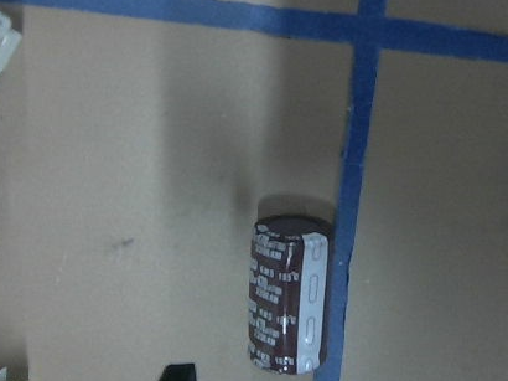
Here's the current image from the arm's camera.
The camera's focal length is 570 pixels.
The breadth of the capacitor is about 28 millimeters.
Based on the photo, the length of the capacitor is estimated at 56 millimeters.
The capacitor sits 195 millimeters from the camera.
